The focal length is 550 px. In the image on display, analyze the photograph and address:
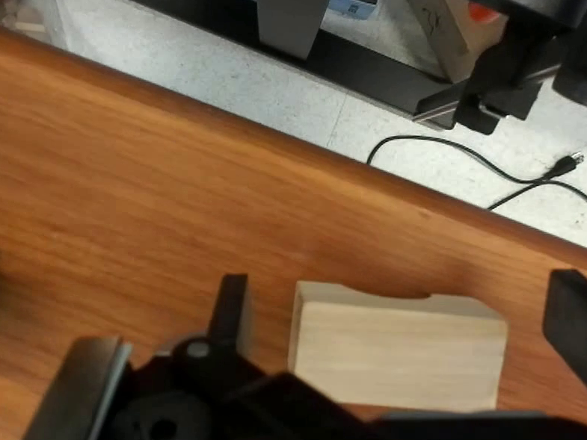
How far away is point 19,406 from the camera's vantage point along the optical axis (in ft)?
0.60

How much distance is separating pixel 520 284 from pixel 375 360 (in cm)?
7.0

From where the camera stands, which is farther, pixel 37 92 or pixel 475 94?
pixel 475 94

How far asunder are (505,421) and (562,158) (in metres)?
0.94

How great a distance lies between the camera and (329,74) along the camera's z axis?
0.87 m

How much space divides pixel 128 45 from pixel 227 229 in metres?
0.82

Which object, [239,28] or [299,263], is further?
[239,28]

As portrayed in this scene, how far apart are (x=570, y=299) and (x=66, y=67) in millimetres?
163

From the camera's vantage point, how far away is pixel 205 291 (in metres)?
0.18

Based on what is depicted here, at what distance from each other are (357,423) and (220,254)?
104 mm

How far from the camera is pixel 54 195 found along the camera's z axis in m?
0.18

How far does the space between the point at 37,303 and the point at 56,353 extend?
0.059ft

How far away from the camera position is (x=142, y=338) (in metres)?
0.18

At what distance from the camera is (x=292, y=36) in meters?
0.75

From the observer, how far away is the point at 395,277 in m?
0.18

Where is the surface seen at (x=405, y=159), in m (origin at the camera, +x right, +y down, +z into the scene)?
(0.189, -0.102, 0.922)

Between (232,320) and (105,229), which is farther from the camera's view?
(105,229)

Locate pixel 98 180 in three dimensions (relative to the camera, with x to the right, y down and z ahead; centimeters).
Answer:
(-6.2, -1.3, 17.7)

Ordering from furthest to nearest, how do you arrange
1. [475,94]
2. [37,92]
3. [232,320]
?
[475,94] > [37,92] > [232,320]

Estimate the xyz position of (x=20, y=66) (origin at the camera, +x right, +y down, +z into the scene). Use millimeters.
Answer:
(-84, -47, 172)

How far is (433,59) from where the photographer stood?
0.91 m

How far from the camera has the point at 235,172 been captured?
17.8 centimetres

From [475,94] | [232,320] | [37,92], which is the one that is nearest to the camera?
[232,320]
